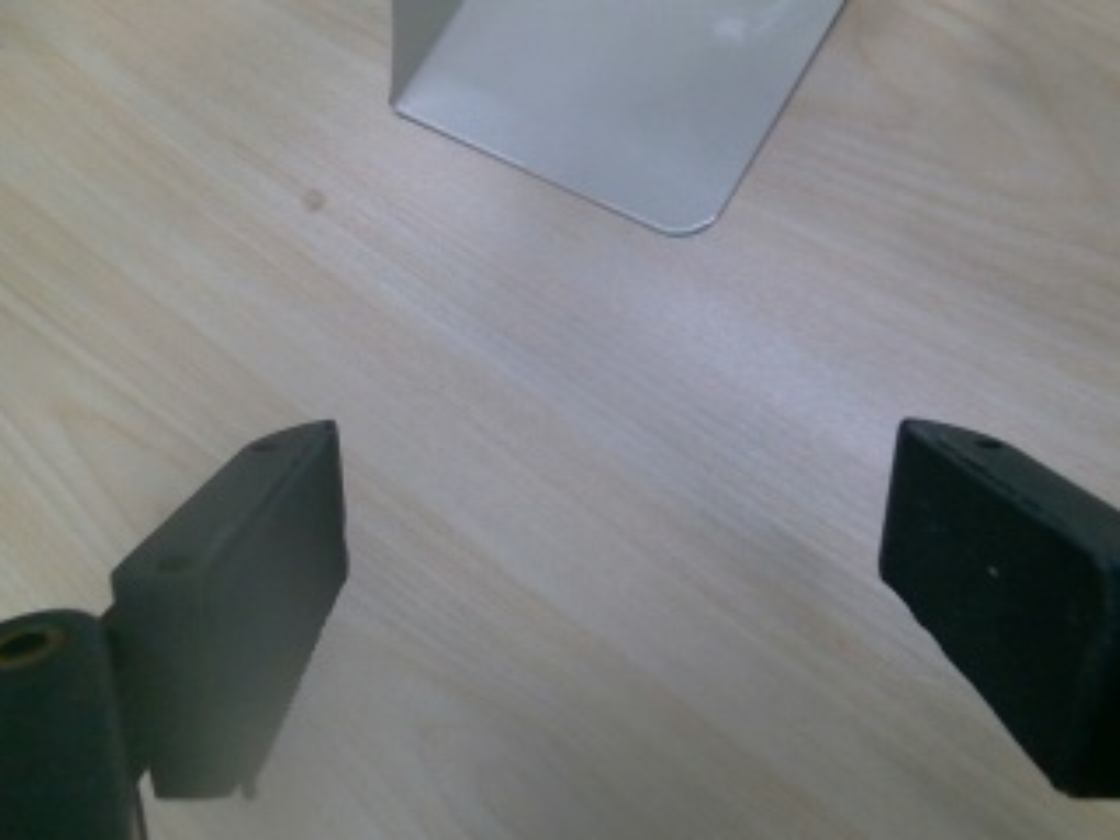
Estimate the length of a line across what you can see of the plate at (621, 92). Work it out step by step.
Physical span ≈ 8.5 cm
Opposite edges: (411, 119), (775, 119)
Span in pixels = 775 - 411 = 364 px
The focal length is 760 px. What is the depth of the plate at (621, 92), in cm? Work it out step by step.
Distance = focal length * physical span / span in pixels = 760 * 8.5 / 364 = 17.7 cm
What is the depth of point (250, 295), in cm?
18.5
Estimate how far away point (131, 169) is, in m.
0.202
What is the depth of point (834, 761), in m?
0.137
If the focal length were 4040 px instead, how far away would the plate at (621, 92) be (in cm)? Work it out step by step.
Distance = focal length * physical span / span in pixels = 4040 * 8.5 / 364 = 94.3 cm
